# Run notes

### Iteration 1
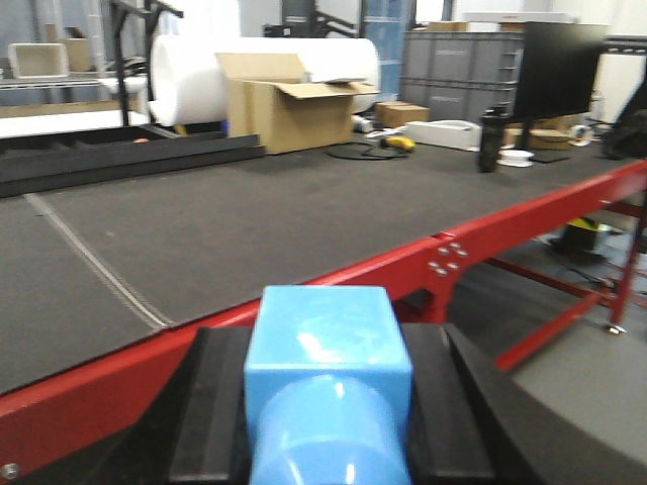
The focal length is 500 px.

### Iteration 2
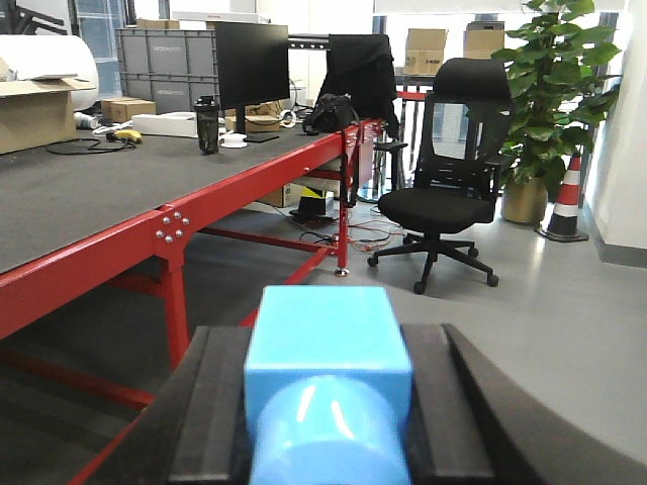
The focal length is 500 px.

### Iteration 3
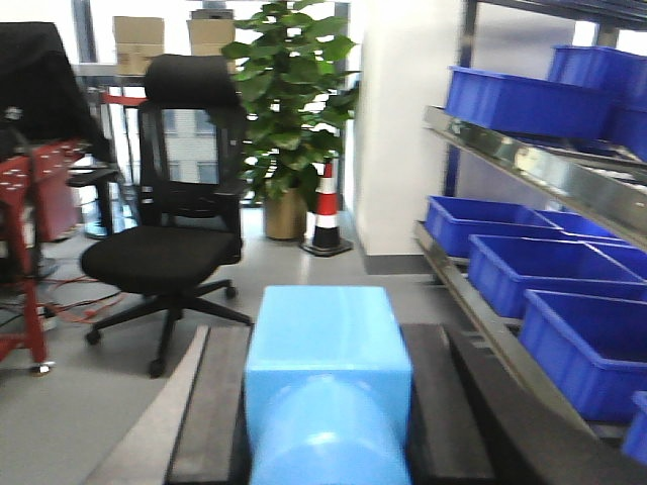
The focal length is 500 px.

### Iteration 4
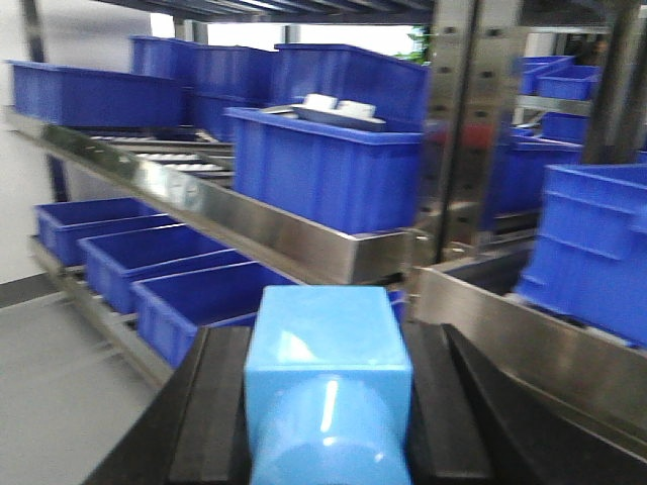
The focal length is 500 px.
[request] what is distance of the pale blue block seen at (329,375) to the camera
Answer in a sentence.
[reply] The camera's distance to the pale blue block seen at (329,375) comes out to 0.09 m.
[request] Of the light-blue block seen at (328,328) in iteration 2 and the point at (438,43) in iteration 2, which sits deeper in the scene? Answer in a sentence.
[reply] Of the light-blue block seen at (328,328) in iteration 2 and the point at (438,43) in iteration 2, the one sitting further away is the point at (438,43) in iteration 2.
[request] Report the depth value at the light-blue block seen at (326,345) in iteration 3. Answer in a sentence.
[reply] The camera's distance to the light-blue block seen at (326,345) in iteration 3 comes out to 0.09 m.
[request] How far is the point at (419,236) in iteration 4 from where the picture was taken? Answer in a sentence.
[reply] From where the picture was taken, the point at (419,236) in iteration 4 is about 0.77 m away.
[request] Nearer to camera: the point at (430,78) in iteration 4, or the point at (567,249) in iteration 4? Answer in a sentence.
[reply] When the point at (430,78) in iteration 4 and the point at (567,249) in iteration 4 are compared by distance to the camera, the closer is the point at (567,249) in iteration 4.
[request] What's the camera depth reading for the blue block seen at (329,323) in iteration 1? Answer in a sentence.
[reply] Along the camera's viewing axis, the blue block seen at (329,323) in iteration 1 is 0.11 m out.
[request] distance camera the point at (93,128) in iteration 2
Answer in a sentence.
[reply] The camera is separated from the point at (93,128) in iteration 2 by 2.13 m.
